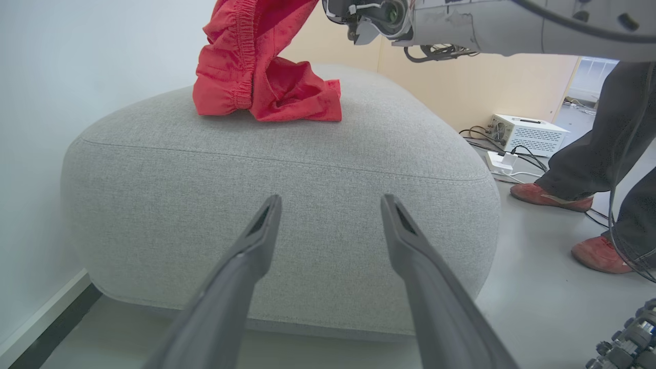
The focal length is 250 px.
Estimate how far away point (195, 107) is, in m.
0.32
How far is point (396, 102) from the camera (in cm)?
42.4
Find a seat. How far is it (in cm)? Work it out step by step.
Pixel: (281, 168)
Endpoints: (61, 176), (500, 215)
Span in the image = sqrt((500 - 61)^2 + (215 - 176)^2) = 441 px
Real span: about 50.5 cm
Distance from the camera = focal length * real span / span in the image = 250 * 50.5 / 441 = 28.6 cm
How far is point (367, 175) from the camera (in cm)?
26.7
